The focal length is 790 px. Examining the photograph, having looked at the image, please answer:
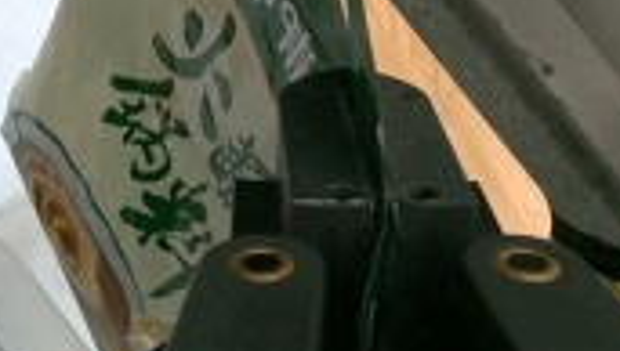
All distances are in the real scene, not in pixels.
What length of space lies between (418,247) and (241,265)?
0.064 ft

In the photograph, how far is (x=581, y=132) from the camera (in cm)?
148.6

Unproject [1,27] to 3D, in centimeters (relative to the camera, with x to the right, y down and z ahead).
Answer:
(-13.1, -6.3, 32.5)

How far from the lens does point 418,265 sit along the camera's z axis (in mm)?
81

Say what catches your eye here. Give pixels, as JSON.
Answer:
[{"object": "pouch", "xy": [190, 142]}]

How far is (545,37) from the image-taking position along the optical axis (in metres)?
1.531

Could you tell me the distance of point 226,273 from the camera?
2.75 inches

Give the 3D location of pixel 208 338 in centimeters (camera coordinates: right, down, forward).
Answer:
(-0.8, 1.2, 6.2)

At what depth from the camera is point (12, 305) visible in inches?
11.24

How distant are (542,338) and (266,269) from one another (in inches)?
0.94

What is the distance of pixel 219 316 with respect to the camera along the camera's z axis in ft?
0.212

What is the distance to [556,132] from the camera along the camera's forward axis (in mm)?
1452

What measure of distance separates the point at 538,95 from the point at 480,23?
17.0 centimetres

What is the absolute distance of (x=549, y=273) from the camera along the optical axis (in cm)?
7.1
